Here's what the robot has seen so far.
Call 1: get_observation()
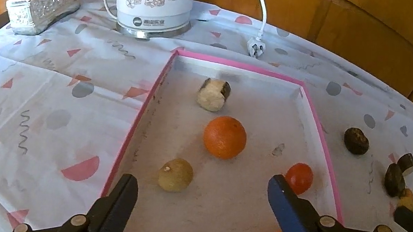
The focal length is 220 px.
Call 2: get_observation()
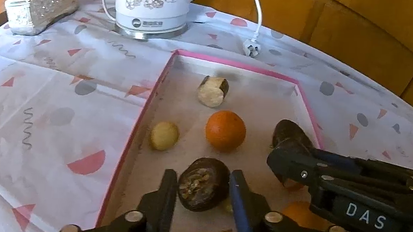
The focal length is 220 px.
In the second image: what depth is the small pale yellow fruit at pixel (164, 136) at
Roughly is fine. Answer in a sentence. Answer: The camera is 19 cm from the small pale yellow fruit at pixel (164, 136).
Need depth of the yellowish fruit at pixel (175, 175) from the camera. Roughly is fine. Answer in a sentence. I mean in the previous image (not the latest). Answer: That's 16 cm.
